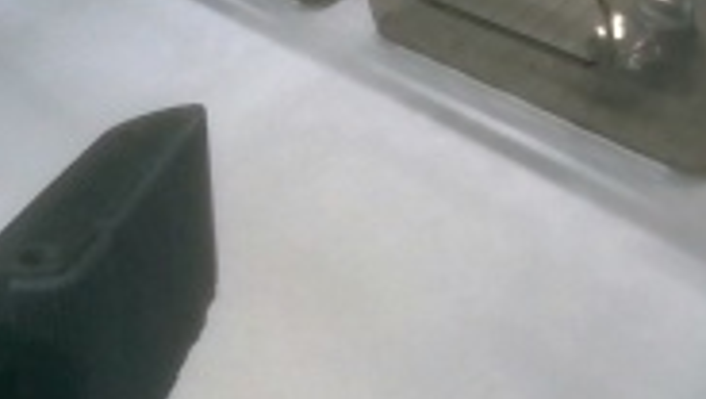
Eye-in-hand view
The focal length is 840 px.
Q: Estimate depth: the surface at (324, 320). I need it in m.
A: 0.250 m.
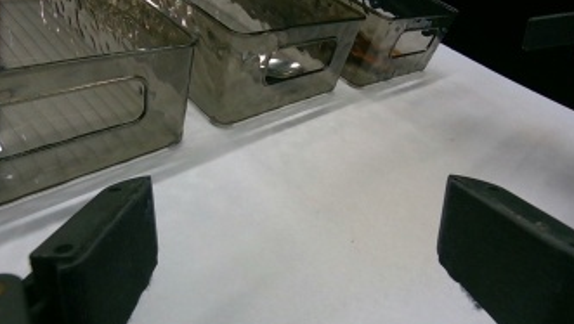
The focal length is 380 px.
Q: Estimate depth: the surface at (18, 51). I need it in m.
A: 0.288 m.
